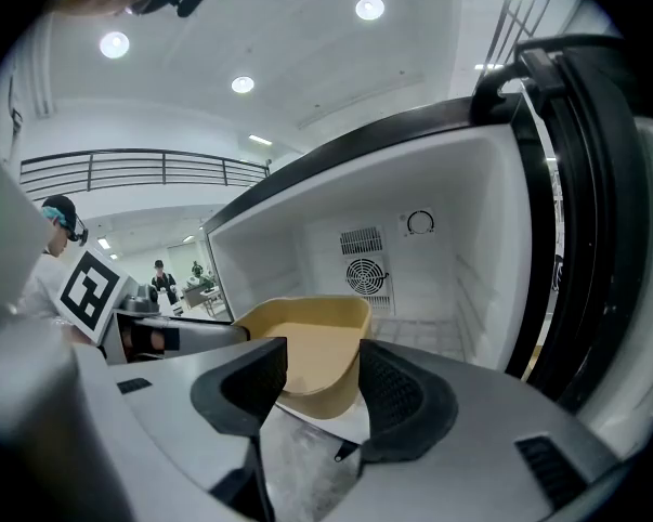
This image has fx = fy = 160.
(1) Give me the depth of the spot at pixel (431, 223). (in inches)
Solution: About 10.0 inches from the camera.
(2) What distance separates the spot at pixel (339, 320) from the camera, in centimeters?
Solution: 15.3 centimeters from the camera.
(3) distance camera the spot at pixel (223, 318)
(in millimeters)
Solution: 2826 millimeters from the camera.
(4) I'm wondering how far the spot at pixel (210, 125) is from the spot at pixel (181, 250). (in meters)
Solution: They're about 3.813 meters apart.
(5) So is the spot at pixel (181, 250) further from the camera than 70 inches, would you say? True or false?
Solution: true
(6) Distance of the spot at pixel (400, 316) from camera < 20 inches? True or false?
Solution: true
